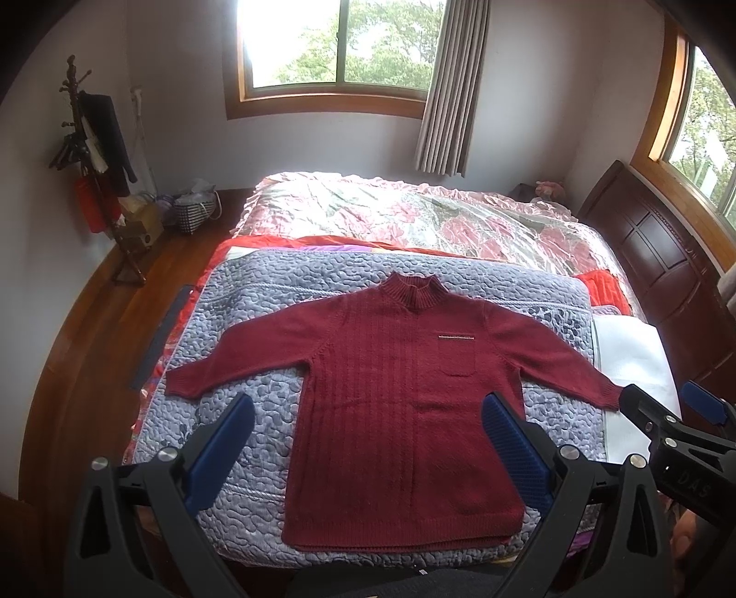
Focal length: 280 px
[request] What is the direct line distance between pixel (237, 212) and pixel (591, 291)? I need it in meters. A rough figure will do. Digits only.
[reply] 2.47
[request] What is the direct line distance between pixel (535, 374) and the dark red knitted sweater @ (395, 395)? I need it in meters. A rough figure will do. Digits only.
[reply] 0.34
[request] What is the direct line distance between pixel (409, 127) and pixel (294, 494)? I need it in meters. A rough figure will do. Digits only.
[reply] 2.08
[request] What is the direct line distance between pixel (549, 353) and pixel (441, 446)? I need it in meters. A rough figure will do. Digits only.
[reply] 0.37
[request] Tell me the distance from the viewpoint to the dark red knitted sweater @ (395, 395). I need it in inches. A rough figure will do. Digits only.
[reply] 22
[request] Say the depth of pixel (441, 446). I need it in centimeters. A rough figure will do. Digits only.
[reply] 49
